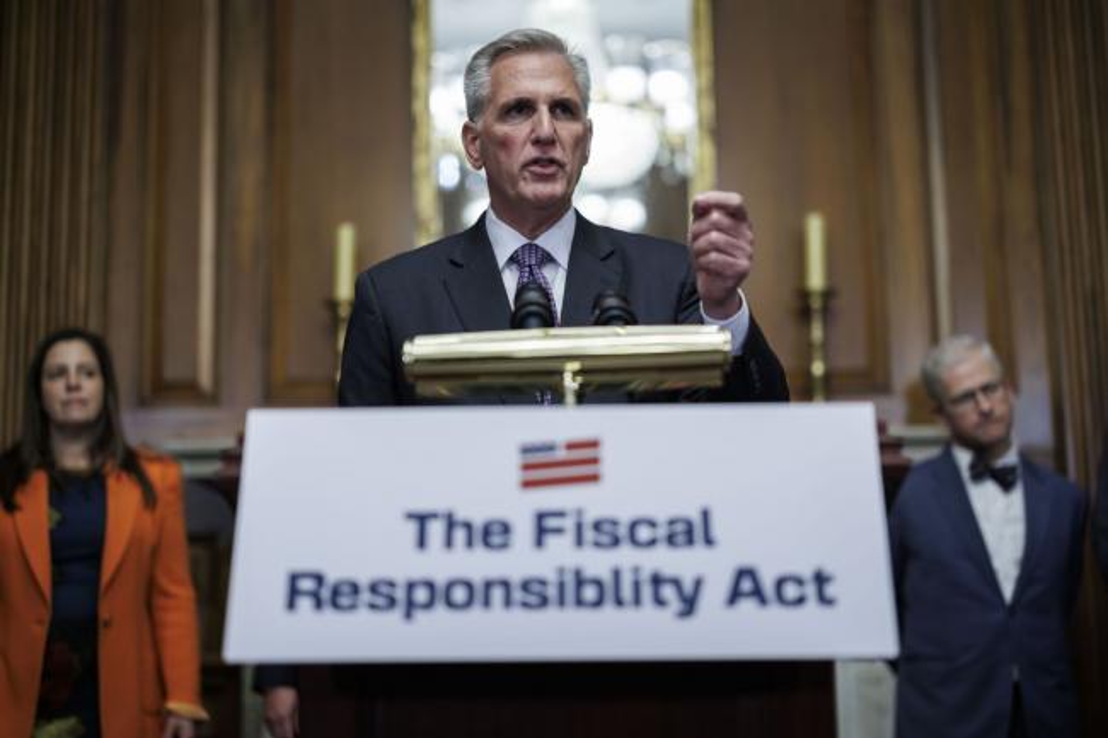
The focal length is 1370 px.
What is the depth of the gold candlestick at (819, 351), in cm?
452.7
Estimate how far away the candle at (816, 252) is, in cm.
452.0
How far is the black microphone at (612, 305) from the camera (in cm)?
149.8
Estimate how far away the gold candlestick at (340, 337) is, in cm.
450.6
